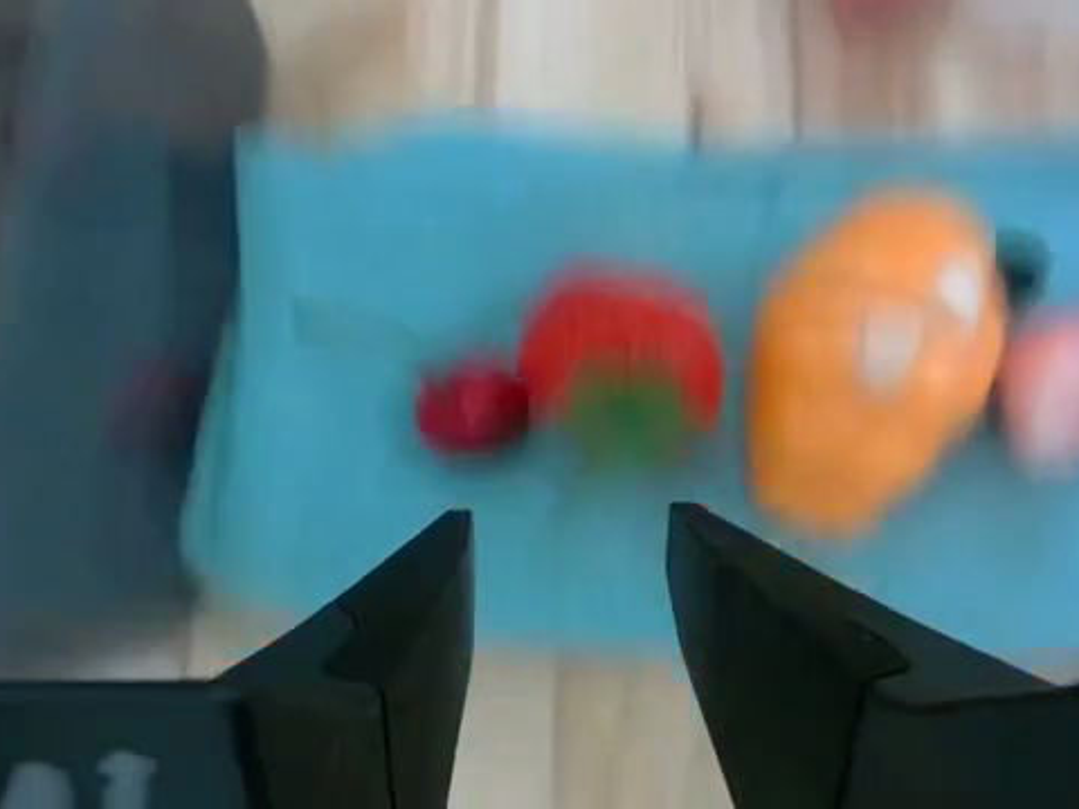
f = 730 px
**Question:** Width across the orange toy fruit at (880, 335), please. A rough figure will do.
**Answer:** 4 centimetres.

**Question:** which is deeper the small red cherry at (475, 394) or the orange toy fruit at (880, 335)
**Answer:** The small red cherry.

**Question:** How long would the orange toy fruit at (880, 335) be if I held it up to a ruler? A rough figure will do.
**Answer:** 7 centimetres.

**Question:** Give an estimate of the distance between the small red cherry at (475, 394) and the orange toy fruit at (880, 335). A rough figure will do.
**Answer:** 8 centimetres.

